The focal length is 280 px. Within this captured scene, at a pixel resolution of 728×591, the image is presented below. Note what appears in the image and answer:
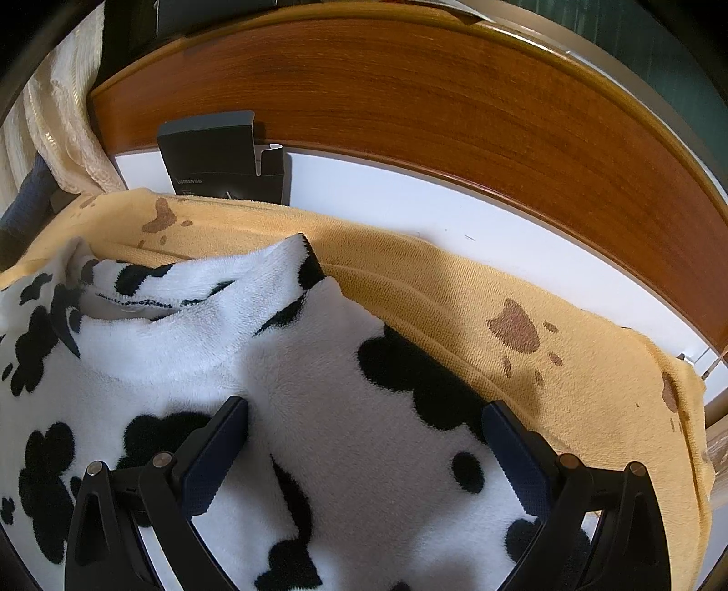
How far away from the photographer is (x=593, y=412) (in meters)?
0.147

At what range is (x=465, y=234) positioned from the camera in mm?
223

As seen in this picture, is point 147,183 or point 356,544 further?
point 147,183

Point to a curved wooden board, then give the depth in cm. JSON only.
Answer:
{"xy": [432, 91], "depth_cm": 13.8}

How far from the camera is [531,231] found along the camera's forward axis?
0.198 meters

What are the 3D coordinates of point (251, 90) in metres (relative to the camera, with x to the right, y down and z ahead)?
(-0.093, -0.182, 0.157)

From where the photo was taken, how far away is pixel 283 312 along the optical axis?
5.31 inches

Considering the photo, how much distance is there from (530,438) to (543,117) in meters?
0.190

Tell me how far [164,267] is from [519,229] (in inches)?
10.75

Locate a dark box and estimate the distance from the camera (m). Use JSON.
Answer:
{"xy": [223, 159], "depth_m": 0.194}

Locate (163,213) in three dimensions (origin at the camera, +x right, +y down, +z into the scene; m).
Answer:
(-0.207, -0.105, 0.216)

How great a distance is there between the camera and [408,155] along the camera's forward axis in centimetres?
18.3

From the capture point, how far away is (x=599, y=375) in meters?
0.166

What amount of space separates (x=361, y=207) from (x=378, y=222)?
20 millimetres

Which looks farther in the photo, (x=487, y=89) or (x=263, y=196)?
(x=263, y=196)

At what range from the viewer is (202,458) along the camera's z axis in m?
0.073

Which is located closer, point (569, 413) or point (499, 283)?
point (569, 413)

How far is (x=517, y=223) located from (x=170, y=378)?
262mm

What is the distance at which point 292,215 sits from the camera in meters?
0.222
